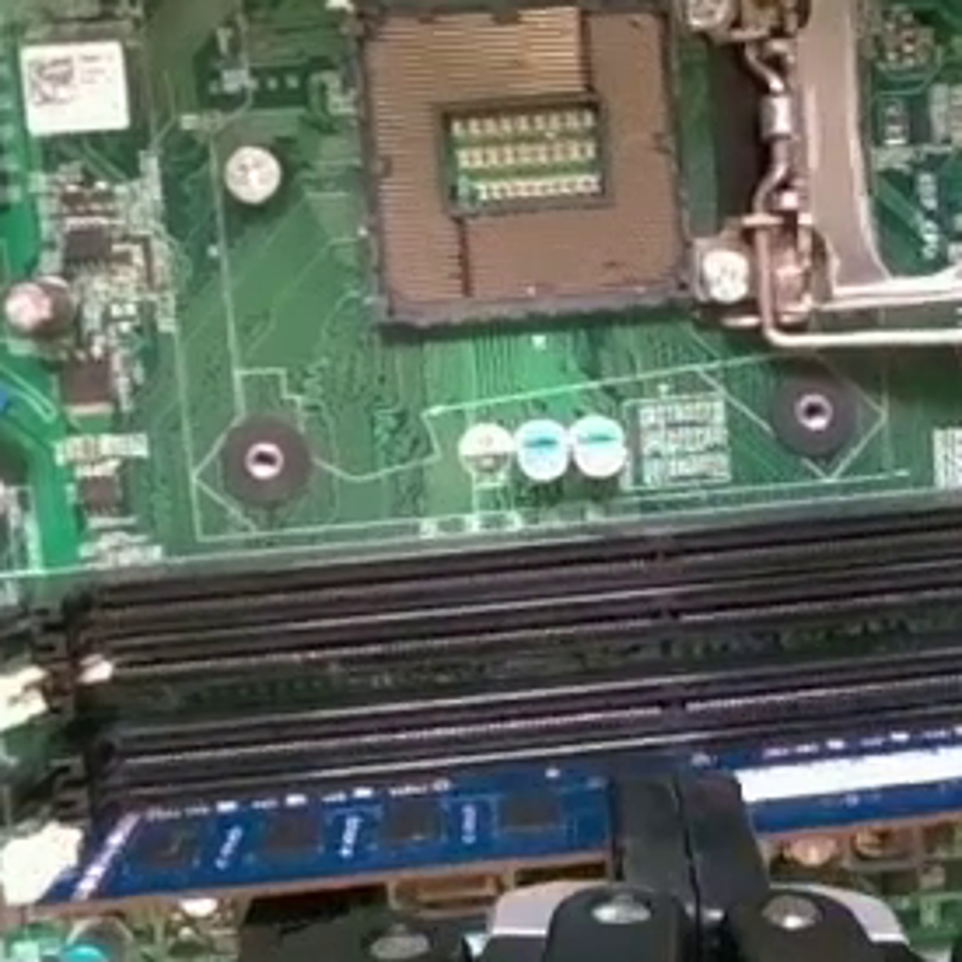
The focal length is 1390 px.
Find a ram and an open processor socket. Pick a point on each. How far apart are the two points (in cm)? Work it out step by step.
Ram: pixel (505, 816), depth ~ 17.3 cm
Open processor socket: pixel (522, 162), depth ~ 18.2 cm
Difference across the image ~ 8.4 cm
Depth difference = 18.2 - 17.3 = 0.9 cm
Straight-line distance = sqrt(difference across the image**2 + depth difference**2) = sqrt(8.4**2 + 0.9**2) = 8.4 cm
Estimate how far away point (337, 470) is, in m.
0.186
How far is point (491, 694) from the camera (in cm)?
18.6
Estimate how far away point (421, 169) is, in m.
0.181
